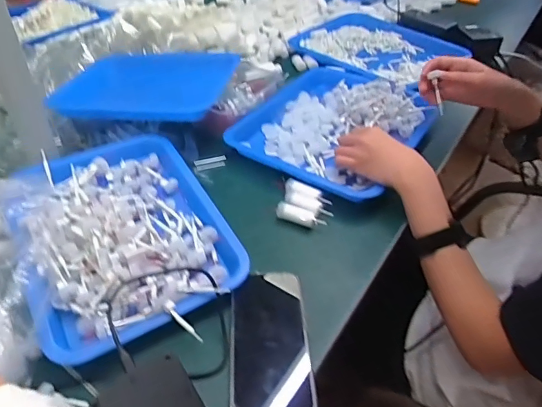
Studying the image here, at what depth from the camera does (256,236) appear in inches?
22.64

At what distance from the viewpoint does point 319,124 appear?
707mm

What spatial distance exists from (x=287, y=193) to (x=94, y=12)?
85.0 cm

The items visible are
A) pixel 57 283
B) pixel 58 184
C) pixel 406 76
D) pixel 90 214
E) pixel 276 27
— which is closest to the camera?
pixel 57 283

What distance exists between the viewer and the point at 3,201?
0.402 metres

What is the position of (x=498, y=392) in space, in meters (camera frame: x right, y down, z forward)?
(0.292, 0.242, 0.584)

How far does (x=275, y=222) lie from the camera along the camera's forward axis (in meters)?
0.577

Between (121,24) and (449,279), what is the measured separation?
808 mm

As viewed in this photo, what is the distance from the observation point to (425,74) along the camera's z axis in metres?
0.642

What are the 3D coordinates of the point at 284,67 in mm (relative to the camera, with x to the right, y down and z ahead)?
(29, -299, 926)

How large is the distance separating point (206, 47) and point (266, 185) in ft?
1.480

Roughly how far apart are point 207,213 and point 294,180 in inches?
5.54

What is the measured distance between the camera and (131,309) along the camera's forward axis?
458 millimetres

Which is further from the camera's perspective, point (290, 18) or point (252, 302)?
point (290, 18)

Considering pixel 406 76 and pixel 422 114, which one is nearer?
pixel 422 114

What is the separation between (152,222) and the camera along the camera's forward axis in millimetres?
504

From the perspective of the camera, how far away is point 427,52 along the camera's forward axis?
92.7 cm

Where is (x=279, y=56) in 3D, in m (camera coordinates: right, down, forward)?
(0.019, -0.328, 0.942)

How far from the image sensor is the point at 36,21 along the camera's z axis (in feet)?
3.272

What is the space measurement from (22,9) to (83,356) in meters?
1.064

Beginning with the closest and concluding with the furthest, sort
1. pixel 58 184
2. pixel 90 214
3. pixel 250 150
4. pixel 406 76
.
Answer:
pixel 90 214 → pixel 58 184 → pixel 250 150 → pixel 406 76

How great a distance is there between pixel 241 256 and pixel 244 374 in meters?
0.129

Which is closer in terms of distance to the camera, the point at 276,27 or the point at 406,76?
the point at 406,76
